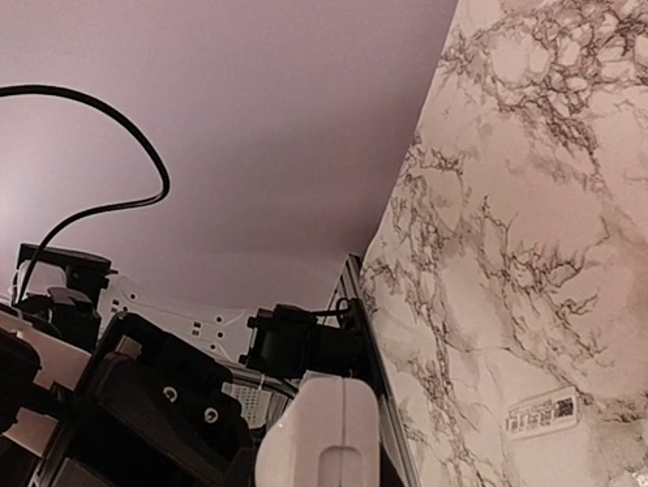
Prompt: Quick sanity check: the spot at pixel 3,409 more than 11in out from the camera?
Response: no

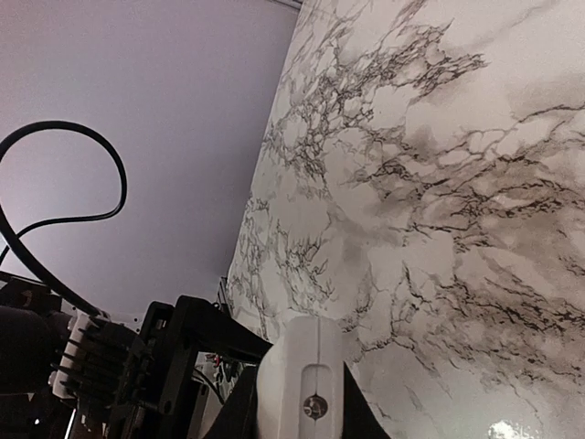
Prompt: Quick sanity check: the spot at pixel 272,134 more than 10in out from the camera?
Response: yes

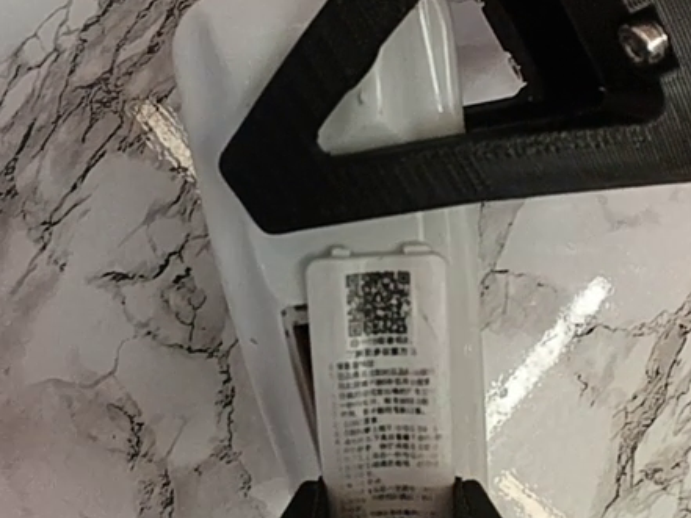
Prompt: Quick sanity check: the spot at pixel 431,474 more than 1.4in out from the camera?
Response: yes

